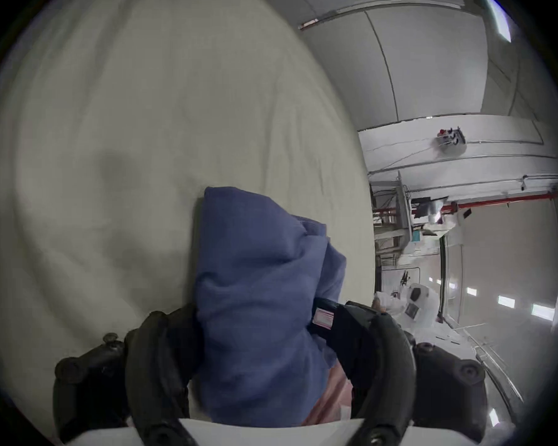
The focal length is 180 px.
Now find how far pixel (370, 279) is from pixel (422, 179).
Options: 400 cm | 274 cm | 187 cm | 584 cm
187 cm
Please compute the straight-line distance between pixel (412, 275) and pixel (316, 201).
Options: 386 cm | 253 cm
386 cm
Could you estimate how far pixel (316, 201) is from the camera?
Options: 15 cm | 24 cm
24 cm
So how far is pixel (405, 191) from pixel (411, 275)?
Options: 240 cm | 465 cm
240 cm
What depth does the camera see pixel (422, 179) at?
Options: 356 cm | 169 cm | 1593 cm | 753 cm
169 cm
